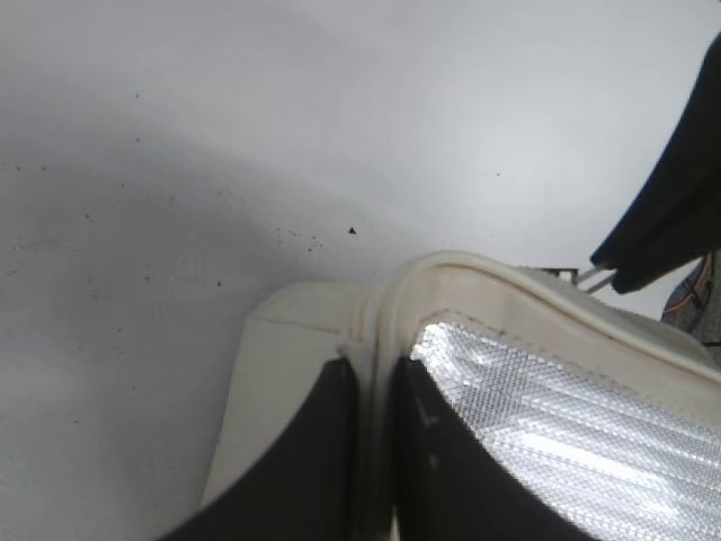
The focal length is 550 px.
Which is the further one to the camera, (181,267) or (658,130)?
(658,130)

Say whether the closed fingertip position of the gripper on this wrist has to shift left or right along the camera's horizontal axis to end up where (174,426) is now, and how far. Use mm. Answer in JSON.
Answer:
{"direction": "left", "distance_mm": 81}

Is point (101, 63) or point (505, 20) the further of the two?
point (505, 20)

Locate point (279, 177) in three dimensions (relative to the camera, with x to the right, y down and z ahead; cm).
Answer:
(-3.8, -3.5, 26.2)

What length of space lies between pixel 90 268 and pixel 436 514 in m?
0.206

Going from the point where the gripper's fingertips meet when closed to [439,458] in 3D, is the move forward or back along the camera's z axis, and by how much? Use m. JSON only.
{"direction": "back", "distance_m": 0.040}

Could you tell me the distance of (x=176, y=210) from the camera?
0.805 feet

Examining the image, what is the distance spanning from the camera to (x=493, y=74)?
31.0 cm

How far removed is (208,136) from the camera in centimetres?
25.3

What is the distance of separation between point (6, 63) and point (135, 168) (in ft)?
0.211

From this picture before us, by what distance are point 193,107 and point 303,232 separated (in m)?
0.075

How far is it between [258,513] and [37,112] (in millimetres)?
223

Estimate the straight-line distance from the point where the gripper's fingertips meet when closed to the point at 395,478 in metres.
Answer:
0.017

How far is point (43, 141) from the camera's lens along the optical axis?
231 mm

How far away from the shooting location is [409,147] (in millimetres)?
287

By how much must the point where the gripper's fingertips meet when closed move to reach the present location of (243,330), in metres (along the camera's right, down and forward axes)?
(-0.055, 0.000, 0.128)

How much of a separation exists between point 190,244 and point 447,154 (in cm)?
13.9

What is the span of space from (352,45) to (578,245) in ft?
0.548

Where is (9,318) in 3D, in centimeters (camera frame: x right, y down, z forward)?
(-13.8, 2.6, 22.0)

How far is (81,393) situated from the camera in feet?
0.739

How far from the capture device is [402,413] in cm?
9.7

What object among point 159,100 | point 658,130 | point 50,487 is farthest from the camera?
point 658,130

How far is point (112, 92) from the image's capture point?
242 mm

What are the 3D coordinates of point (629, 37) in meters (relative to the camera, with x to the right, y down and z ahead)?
(0.167, -0.133, 0.347)

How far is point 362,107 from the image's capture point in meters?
0.281

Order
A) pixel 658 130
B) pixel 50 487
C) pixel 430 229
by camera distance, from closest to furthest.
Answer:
pixel 50 487 < pixel 430 229 < pixel 658 130
